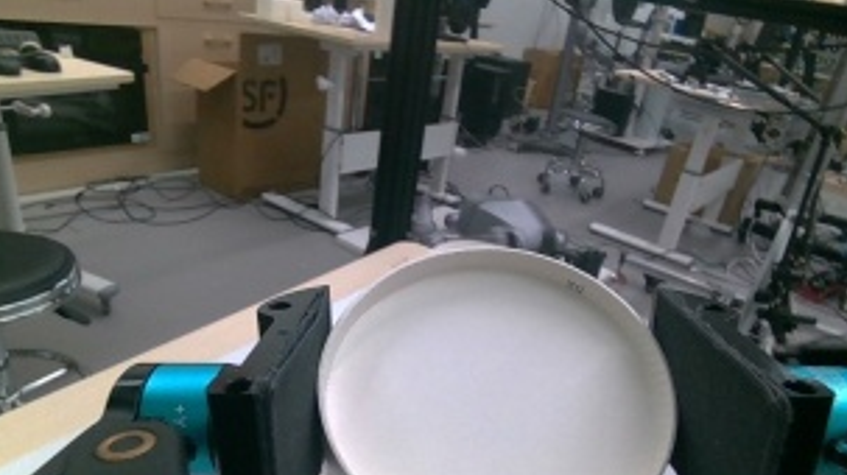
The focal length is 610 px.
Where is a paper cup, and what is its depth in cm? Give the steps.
Location: (496, 381)
Edges: (331, 455), (666, 455)
Span in the image = 666 - 331 = 335 px
Actual span: about 4.7 cm
Depth = focal length * actual span / span in the image = 610 * 4.7 / 335 = 8.6 cm
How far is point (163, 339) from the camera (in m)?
1.651
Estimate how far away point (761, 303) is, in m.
1.795
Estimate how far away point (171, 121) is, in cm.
263.5
